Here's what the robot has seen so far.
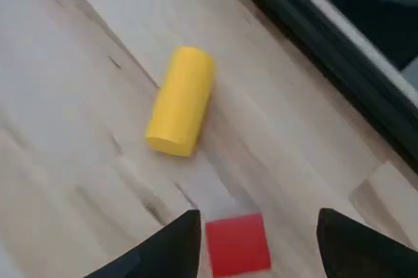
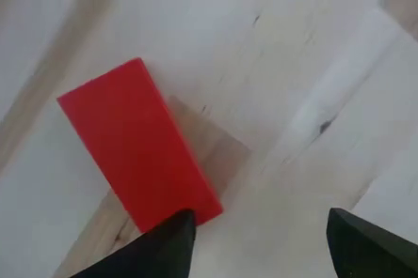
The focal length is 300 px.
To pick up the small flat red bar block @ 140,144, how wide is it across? 2.7 centimeters
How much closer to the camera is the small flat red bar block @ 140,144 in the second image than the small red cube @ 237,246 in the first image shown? 6.1 centimeters
